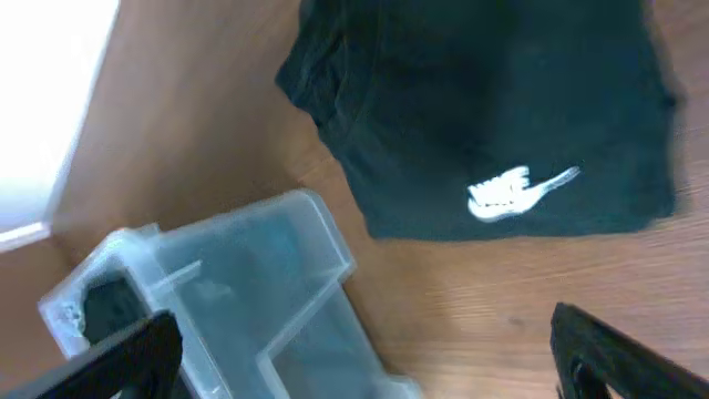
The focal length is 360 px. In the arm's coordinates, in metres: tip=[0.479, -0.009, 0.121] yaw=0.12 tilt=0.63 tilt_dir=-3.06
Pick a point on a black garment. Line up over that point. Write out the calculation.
Black garment: at (456, 90)
Where the gripper would land: (472, 209)
Offset right in the image: about -0.012 m
Offset up in the image: about 0.052 m
Image right, in the arm's axes = (cos(yaw), sin(yaw)) = (cos(0.12), sin(0.12)) = (0.993, 0.120)
Image up, in the arm's axes = (-sin(yaw), cos(yaw)) = (-0.120, 0.993)
Move = offset right * image right + offset up * image up = -0.012 * (0.993, 0.120) + 0.052 * (-0.120, 0.993) = (-0.018, 0.050) m
Target = tip + move = (0.479, -0.009) + (-0.018, 0.050) = (0.461, 0.041) m
Distance to move = sqrt((-0.018)^2 + 0.050^2) = 0.053 m
Lined up before the move (within 0.02 m)? 0.053 >= 0.02, so no
